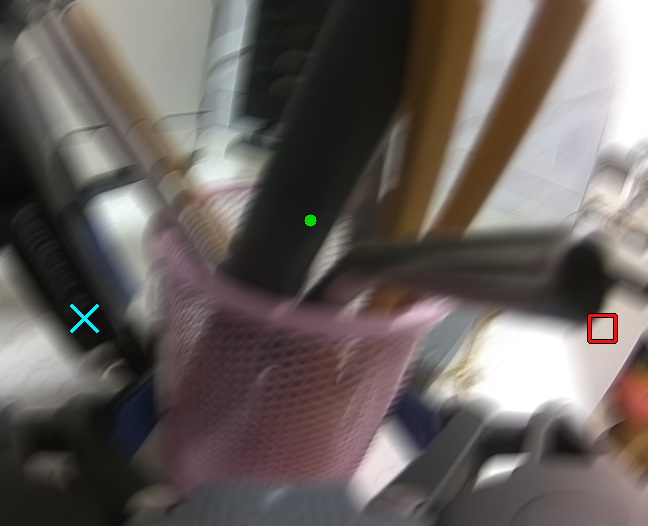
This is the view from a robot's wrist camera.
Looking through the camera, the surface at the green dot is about 2.7 inches away.
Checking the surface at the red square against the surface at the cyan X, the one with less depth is the surface at the cyan X.
